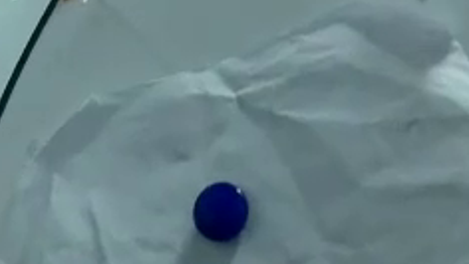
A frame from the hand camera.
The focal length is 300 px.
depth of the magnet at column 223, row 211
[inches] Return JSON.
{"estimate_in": 5.6}
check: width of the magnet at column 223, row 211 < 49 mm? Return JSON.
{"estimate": true}
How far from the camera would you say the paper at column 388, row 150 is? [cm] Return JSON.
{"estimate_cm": 12.2}
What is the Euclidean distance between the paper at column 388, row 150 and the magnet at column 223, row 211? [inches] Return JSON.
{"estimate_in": 3.2}
